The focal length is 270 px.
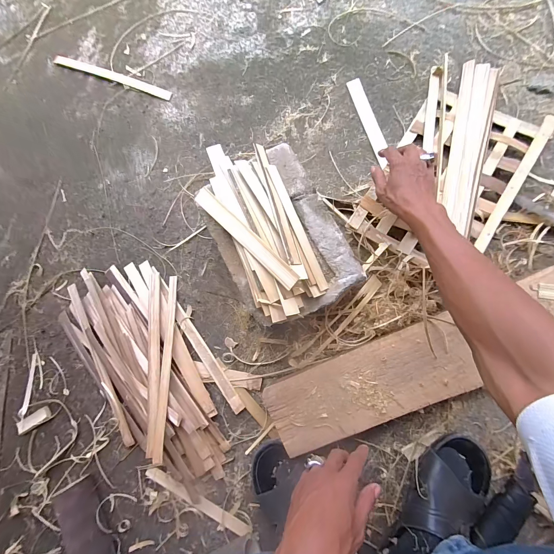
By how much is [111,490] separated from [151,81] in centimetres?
88.9

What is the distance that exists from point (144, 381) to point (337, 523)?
40.6cm

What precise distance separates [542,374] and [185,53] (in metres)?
0.856

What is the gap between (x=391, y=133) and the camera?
0.560 meters

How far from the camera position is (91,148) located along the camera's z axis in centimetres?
64.0

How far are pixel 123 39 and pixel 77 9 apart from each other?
0.172 meters

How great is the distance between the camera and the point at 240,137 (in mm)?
602

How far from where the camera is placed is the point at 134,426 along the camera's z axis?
54.0 cm

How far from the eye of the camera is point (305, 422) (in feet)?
1.513

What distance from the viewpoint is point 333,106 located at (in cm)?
58.3

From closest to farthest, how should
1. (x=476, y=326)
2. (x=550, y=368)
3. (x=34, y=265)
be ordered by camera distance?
(x=550, y=368)
(x=476, y=326)
(x=34, y=265)

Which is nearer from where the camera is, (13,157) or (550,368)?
(550,368)

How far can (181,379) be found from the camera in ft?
1.727

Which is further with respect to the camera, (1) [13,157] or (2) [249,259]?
(1) [13,157]

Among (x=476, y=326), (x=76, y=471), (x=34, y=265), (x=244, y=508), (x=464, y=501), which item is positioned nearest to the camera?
(x=476, y=326)

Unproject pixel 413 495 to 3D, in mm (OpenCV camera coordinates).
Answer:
(217, 348, 436)

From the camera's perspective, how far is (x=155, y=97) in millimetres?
638

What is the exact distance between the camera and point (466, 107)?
523mm

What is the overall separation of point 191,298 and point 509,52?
0.806 m

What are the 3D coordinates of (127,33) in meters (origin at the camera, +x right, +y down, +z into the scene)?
(-0.365, -0.596, 0.667)

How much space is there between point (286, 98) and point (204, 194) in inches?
12.66

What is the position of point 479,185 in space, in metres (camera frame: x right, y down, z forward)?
(0.365, -0.165, 0.493)

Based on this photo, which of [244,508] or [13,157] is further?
[13,157]
